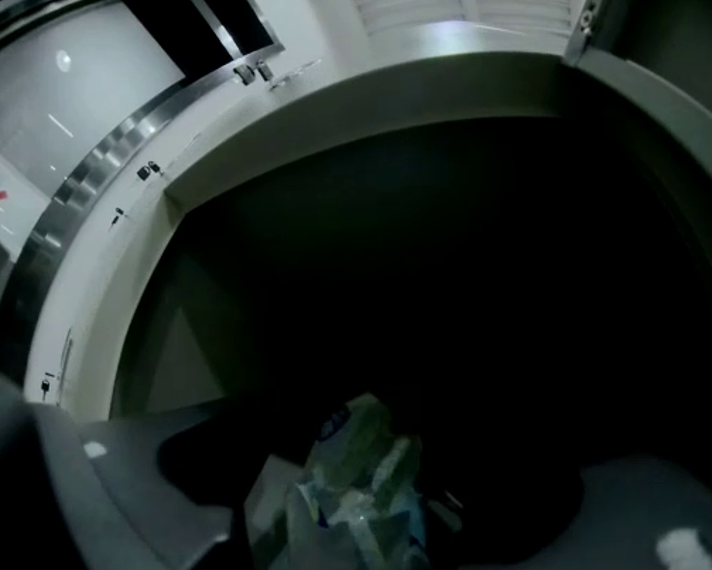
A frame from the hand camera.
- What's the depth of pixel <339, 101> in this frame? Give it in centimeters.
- Approximately 7.2 centimetres.
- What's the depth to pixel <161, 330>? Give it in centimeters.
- Approximately 12.2 centimetres.
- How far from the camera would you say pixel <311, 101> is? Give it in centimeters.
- Approximately 7.5 centimetres.
